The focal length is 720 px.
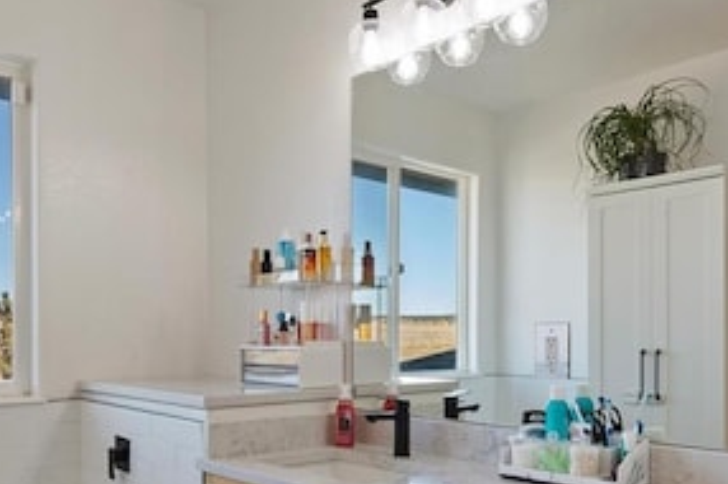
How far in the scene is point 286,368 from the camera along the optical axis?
2.36 m

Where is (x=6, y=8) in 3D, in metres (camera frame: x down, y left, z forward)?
(-0.85, 1.34, 2.79)

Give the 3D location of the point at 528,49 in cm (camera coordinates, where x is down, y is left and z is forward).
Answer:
(-50, -44, 209)

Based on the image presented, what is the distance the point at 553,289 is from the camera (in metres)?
1.94

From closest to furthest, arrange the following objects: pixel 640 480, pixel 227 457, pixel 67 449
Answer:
pixel 640 480 < pixel 227 457 < pixel 67 449

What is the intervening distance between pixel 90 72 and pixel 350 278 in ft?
4.68

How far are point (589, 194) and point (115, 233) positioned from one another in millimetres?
1896

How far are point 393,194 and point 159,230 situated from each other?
116 cm

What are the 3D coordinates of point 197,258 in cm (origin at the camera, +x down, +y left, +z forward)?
(8, 74, 317)

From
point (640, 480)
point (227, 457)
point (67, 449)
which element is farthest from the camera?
point (67, 449)

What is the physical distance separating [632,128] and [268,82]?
1.55 meters

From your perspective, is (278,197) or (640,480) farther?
(278,197)

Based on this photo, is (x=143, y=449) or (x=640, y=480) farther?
(x=143, y=449)

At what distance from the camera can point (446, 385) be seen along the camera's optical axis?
217cm

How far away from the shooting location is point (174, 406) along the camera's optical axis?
2.18m

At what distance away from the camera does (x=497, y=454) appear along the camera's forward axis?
1.96 meters

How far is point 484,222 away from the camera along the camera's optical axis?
2.15 metres

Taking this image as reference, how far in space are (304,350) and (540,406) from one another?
798 millimetres

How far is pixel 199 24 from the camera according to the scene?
11.0 feet

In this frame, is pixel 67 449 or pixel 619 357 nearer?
pixel 619 357

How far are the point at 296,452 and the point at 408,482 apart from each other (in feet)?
1.79

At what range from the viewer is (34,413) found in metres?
2.64

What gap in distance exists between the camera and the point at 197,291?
315 centimetres
